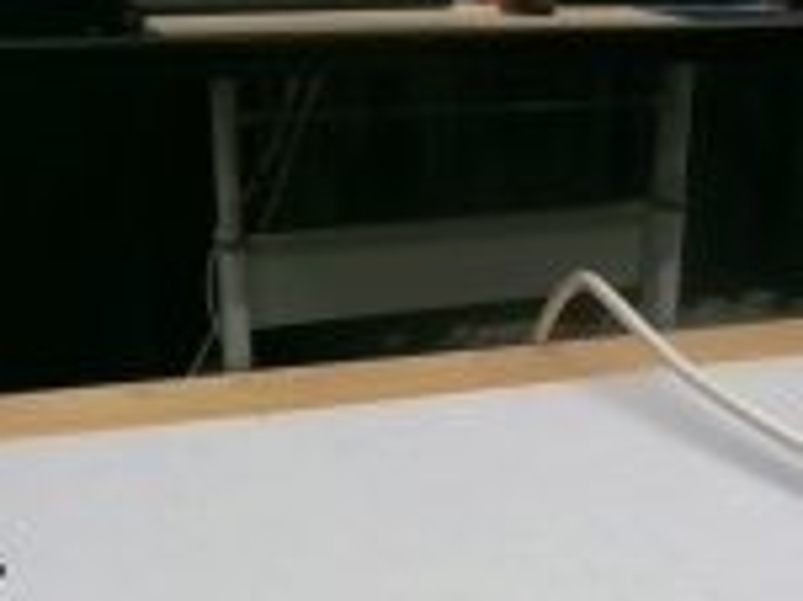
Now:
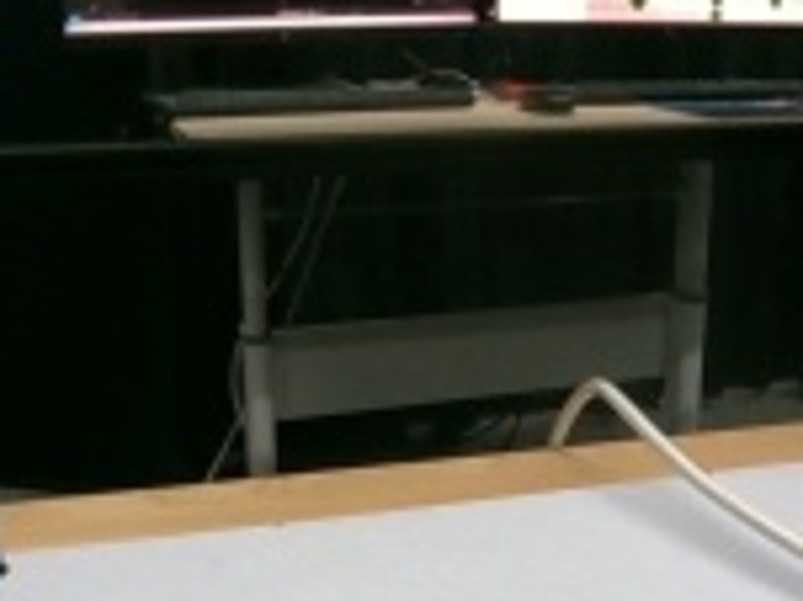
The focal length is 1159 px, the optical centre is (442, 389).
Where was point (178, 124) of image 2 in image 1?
[150, 22]
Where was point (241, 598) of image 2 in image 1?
[228, 486]
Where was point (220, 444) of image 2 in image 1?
[198, 345]
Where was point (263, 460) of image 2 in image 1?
[239, 364]
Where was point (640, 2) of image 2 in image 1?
out of view
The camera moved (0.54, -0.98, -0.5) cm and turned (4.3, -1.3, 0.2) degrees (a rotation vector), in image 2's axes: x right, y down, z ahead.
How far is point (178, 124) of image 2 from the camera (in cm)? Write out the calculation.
In image 1: (150, 22)
Lens distortion: small
Without the rotation = (150, 22) rotated by (-4.3, 1.3, -0.2) degrees = (182, 118)
Shift in y = 118 - 124 = -6 px, too small to triangulate
Depth ≈ 147.0 cm
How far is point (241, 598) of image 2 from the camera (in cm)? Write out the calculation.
In image 1: (228, 486)
Lens distortion: small
Without the rotation = (228, 486) rotated by (-4.3, 1.3, -0.2) degrees = (254, 574)
Shift in y = 574 - 598 = -24 px
Pixels from centre = 574 - 389 = 185 px
Depth = (focal length × move down - pixels from centre × move ahead) / shift = (1159 × (-0.98) - 185 × (-0.5)) / (-24) = (-1135.82 - (-92.5)) / (-24) = -1043.32 / (-24) = 43.5 cm
